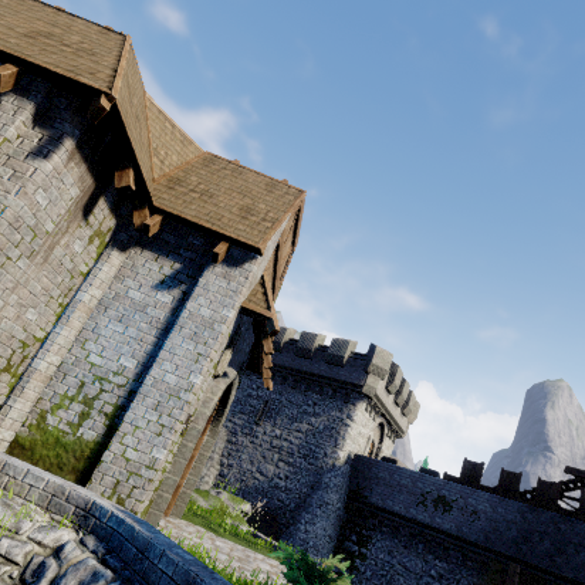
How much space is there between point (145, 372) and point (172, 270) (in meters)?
2.26

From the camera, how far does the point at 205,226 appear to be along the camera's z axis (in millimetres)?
9790

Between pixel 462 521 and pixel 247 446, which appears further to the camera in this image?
pixel 247 446

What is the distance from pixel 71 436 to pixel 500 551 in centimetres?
2182

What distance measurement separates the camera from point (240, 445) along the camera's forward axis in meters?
30.6

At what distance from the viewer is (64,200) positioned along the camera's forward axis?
799 centimetres

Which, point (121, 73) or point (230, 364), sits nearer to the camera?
point (121, 73)

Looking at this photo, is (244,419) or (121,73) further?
(244,419)

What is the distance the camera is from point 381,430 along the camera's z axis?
33190 millimetres

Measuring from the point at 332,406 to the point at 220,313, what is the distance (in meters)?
21.5

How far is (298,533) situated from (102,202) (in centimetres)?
2284

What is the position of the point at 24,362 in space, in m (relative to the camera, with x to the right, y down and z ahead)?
(-4.92, 1.33, 8.64)

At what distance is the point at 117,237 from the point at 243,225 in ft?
8.75

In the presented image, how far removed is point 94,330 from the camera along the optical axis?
934 centimetres

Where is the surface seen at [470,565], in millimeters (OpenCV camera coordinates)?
(9171, 14076, 22220)

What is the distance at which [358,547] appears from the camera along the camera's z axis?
25.8 m

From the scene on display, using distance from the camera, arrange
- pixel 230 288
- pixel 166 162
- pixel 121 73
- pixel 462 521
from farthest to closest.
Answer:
pixel 462 521 > pixel 166 162 > pixel 230 288 > pixel 121 73

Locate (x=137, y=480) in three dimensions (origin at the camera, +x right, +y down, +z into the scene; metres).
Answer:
(-2.76, 3.38, 8.14)

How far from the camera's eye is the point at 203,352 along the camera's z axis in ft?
29.9

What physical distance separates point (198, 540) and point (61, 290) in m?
6.39

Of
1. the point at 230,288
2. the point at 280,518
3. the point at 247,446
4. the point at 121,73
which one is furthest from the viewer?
the point at 247,446

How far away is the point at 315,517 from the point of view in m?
25.6

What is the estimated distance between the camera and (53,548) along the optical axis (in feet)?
19.3
